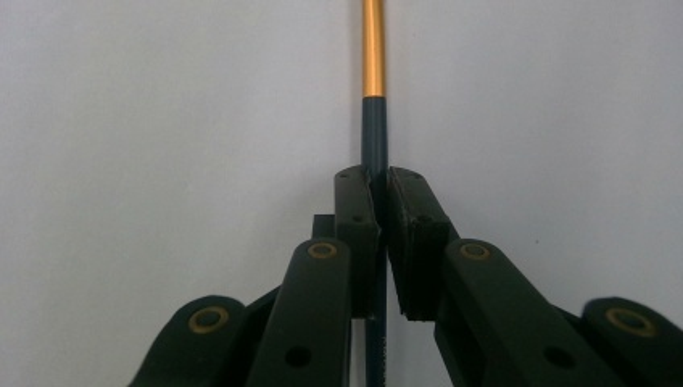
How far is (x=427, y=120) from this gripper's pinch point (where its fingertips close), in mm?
34

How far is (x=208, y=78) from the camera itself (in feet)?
0.36

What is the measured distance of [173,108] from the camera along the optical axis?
11.1 cm

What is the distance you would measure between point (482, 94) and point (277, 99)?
65mm

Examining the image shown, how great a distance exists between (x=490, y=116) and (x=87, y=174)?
13.0 cm

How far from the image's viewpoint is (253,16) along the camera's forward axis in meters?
0.11

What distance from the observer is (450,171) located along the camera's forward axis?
110 millimetres

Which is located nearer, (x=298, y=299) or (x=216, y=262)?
(x=298, y=299)

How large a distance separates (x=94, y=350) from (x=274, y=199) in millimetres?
74

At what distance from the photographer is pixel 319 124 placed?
4.36 inches

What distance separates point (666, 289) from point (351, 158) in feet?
0.35

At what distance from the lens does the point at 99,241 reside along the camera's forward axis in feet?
0.36

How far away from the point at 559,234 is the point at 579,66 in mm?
54

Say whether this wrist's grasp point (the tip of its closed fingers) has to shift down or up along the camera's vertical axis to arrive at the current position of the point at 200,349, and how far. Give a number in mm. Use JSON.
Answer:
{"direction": "down", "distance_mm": 17}

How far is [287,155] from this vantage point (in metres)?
0.11

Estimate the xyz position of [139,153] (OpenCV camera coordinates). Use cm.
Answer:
(-6.4, -1.2, 11.0)

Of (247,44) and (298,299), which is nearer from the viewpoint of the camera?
(298,299)

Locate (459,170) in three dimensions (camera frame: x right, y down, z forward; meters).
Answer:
(0.038, -0.007, 0.110)

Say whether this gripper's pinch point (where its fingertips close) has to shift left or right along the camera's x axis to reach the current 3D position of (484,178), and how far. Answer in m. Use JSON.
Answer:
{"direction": "right", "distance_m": 0.035}

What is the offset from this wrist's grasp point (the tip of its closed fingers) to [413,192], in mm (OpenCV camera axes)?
(7, -7, -27)

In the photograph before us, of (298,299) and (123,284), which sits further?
(123,284)

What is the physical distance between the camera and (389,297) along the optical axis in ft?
0.31

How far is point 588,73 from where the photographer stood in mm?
111

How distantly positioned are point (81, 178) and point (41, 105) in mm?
27

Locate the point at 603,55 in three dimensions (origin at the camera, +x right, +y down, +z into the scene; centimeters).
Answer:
(8.5, -4.4, 11.2)
